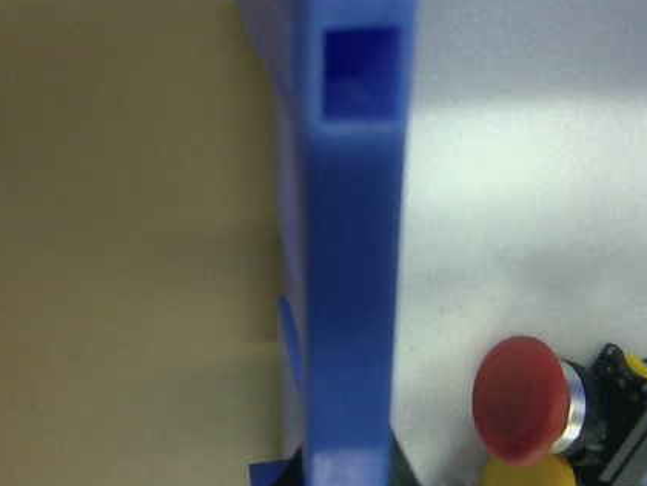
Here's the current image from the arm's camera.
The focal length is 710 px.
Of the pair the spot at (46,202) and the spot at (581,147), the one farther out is the spot at (46,202).
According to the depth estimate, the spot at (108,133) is 10.2 in from the camera.
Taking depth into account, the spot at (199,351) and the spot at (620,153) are 7.2 in apart.
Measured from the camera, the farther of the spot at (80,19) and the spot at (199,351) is the spot at (199,351).
